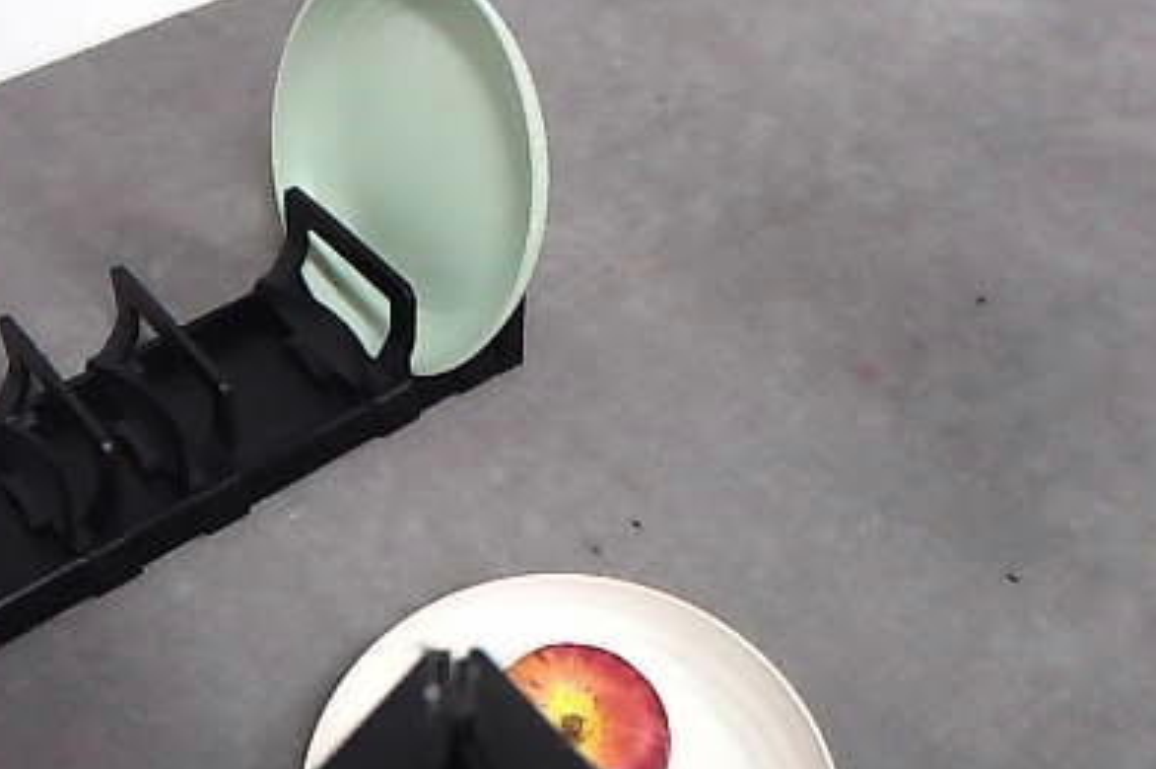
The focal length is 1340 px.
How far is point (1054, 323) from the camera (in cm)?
70.4
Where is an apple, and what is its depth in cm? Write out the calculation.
Pixel: (604, 708)
Endpoints: (545, 647), (664, 767)
Span in pixels = √((664 - 545)² + (767 - 647)²) = 169 px
Real span ≈ 6.8 cm
Depth = focal length × real span / span in pixels = 1340 × 6.8 / 169 = 53.9 cm
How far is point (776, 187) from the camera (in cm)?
78.4
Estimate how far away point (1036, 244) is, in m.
0.747
